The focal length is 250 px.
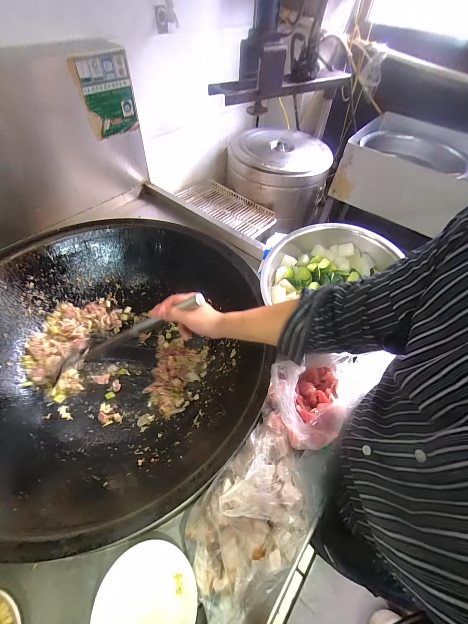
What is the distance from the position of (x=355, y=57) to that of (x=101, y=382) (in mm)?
1961

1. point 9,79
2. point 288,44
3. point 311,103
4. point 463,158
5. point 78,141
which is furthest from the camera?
point 311,103

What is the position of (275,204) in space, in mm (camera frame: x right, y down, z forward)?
(221, -567, 1330)

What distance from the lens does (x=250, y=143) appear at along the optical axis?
1293 mm

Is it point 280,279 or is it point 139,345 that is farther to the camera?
point 139,345

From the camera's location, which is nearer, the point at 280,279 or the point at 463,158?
the point at 280,279

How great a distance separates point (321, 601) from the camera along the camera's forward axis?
3.157ft

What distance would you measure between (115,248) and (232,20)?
108.1cm

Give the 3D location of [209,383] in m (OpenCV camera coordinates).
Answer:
(-0.072, 0.212, 0.746)

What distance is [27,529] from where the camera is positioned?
40.8 centimetres

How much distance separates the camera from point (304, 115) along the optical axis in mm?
1468

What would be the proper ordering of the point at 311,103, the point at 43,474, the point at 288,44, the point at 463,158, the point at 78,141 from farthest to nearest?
the point at 311,103 → the point at 463,158 → the point at 288,44 → the point at 78,141 → the point at 43,474

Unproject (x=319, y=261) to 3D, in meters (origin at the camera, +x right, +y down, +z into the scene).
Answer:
(0.244, -0.142, 0.715)

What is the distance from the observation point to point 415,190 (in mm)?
1298

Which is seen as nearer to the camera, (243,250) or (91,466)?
(91,466)

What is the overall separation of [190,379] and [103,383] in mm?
278

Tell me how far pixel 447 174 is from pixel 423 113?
390 millimetres

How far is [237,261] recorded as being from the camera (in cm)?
76.5

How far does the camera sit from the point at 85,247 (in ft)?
2.75

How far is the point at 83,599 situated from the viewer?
40.6cm

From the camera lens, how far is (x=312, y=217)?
64.73 inches

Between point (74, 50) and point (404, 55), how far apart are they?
1.51 m

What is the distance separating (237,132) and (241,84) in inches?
23.52
